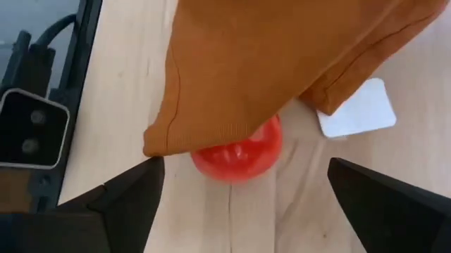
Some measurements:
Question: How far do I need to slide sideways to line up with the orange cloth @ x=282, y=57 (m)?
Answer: right: 0.011 m

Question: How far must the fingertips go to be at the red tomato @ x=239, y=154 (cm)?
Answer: 0.7 cm

